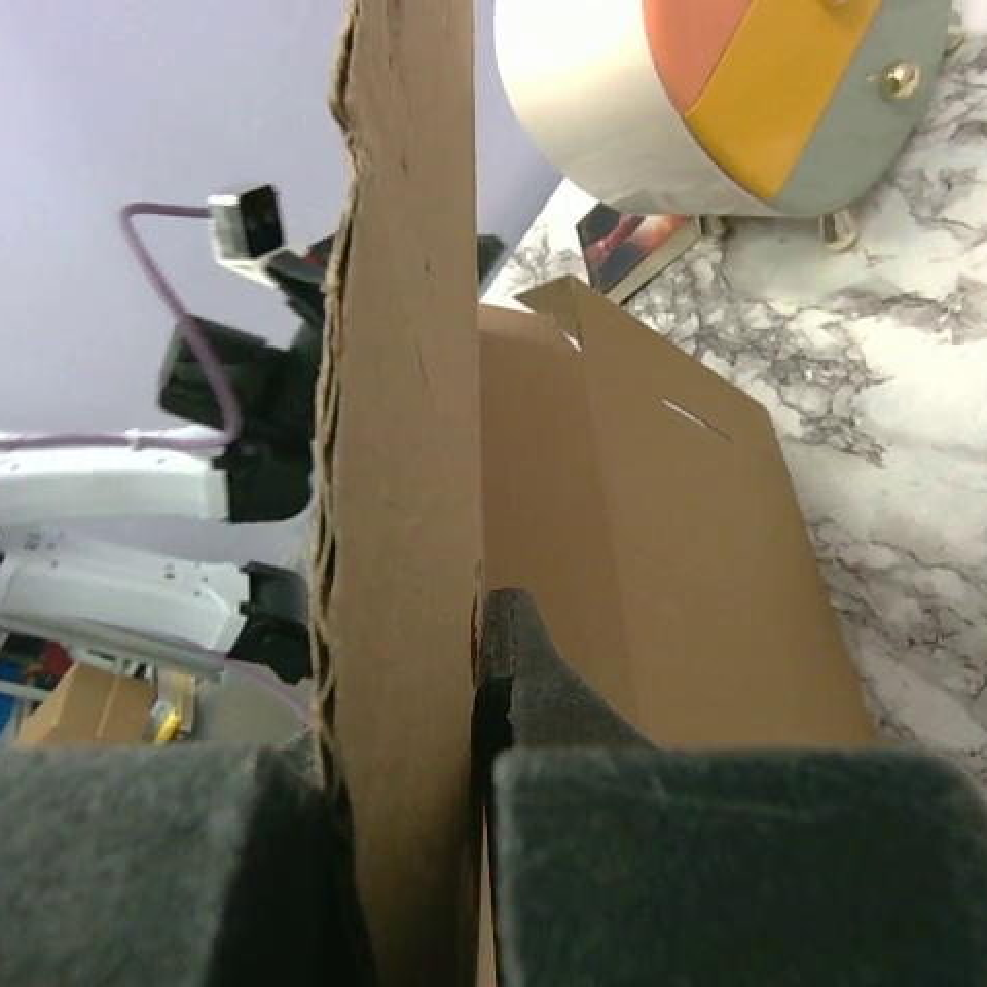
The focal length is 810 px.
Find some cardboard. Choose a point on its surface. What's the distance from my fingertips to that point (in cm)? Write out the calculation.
Where the fingertips would meet: at (486, 596), depth ~ 14.9 cm
Cardboard: at (93, 708), depth ~ 99.1 cm
Ahead = object depth - fingertip depth = 99.1 - 14.9 = 84.2 cm
Right of the fingertips ~ -52.5 cm
Down from the fingertips ~ 24.2 cm
Distance = sqrt(ahead**2 + right**2 + down**2) = sqrt(84.2**2 + (-52.5)**2 + 24.2**2) = 102.1 cm
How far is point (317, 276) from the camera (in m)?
0.489
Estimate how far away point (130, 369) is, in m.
0.857
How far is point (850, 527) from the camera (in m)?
0.469
